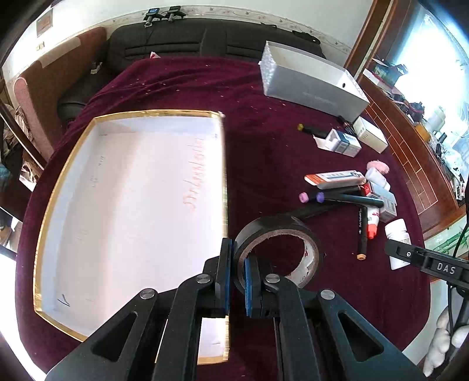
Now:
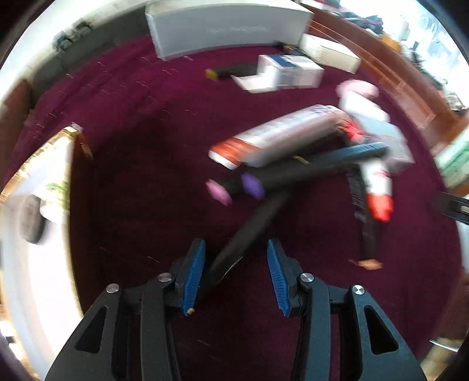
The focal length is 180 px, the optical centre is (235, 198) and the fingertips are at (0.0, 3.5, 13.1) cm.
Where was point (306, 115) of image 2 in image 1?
[347, 175]
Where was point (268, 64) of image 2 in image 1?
[335, 137]
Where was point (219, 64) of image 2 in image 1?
[303, 120]
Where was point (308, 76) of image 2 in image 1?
[353, 151]
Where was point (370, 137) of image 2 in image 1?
[376, 196]
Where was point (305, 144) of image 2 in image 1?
[343, 188]
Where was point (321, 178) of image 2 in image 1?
[346, 207]
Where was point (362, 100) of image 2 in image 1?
[377, 174]
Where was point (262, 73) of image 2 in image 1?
[329, 140]
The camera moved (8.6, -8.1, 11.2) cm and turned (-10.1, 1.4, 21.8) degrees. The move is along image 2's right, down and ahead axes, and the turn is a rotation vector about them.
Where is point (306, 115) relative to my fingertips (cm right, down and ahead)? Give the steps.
Same point in image 1: (347, 175)
Lens distortion: too large to triangulate
Depth ≈ 14.4 cm
Right of the camera ≈ 6.6 cm
Down from the camera ≈ -7.6 cm
Offset = (right, down, depth) - fingertips = (6.6, -7.6, 14.4) - (0.0, 3.5, 13.1) = (6.6, -11.1, 1.3) cm
If I closed now, would that point be between the fingertips? no
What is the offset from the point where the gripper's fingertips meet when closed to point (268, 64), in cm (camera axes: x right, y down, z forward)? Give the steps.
Same point in image 1: (335, 137)
Lens distortion: too large to triangulate
Depth ≈ 17.2 cm
Right of the camera ≈ 4.0 cm
Down from the camera ≈ -16.3 cm
Offset = (right, down, depth) - fingertips = (4.0, -16.3, 17.2) - (0.0, 3.5, 13.1) = (4.0, -19.8, 4.1) cm
If I closed now, would that point be between the fingertips? no
